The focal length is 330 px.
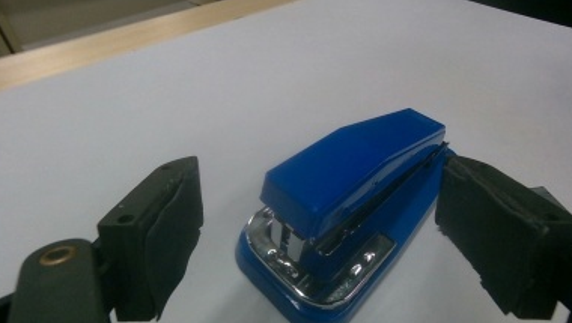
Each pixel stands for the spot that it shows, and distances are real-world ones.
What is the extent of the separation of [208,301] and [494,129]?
21.9cm

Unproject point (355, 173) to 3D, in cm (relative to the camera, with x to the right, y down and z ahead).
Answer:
(2.5, 0.4, 11.5)

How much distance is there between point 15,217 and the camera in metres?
0.157

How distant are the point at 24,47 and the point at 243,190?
138.6 centimetres

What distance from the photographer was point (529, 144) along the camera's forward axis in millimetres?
219

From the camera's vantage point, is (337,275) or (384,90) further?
(384,90)

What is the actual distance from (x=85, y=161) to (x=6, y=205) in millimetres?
40

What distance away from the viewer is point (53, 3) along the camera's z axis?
1.149 meters

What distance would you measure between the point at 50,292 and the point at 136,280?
0.017 meters

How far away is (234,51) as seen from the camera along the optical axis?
0.946 feet

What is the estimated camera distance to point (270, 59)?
0.282 metres

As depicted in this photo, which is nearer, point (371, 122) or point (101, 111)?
point (371, 122)

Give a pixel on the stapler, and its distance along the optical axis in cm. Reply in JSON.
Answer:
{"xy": [348, 193], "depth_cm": 11.1}

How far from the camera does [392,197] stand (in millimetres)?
159

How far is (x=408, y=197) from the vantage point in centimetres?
16.5

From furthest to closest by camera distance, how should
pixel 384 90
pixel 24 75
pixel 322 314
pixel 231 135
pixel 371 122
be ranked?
pixel 24 75, pixel 384 90, pixel 231 135, pixel 371 122, pixel 322 314

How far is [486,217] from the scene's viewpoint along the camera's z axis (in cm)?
7.6

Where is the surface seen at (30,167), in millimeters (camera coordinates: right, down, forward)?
(-140, 3, 179)
